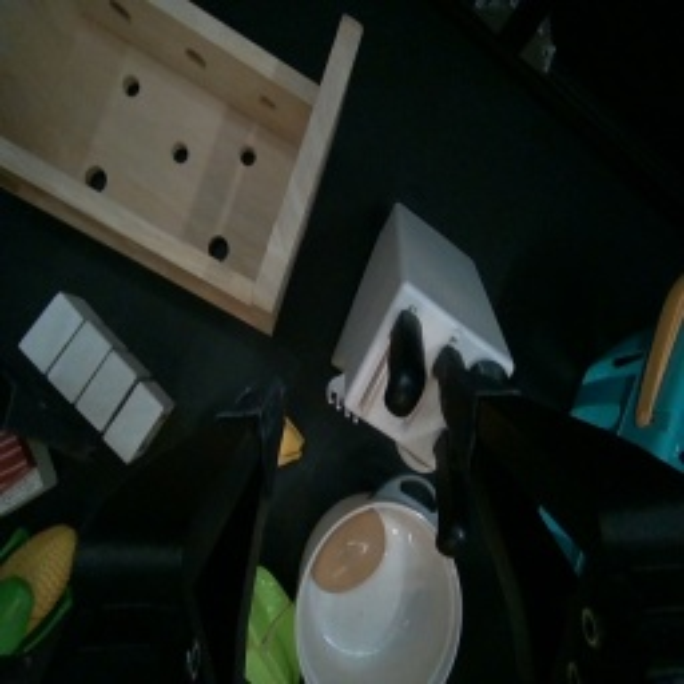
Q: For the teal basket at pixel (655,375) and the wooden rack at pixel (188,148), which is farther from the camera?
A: The wooden rack.
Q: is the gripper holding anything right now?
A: doesn't look like it, the jaws are open
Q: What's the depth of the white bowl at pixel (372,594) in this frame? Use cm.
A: 32.9 centimetres.
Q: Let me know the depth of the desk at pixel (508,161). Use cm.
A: 37.2 centimetres.
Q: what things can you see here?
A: wooden crate, white block with black handles, white bowl, corn, white blocks in a row, teal thing, green items
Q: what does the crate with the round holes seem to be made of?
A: light wood
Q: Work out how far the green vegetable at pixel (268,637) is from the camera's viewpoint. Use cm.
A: 28.9 centimetres.
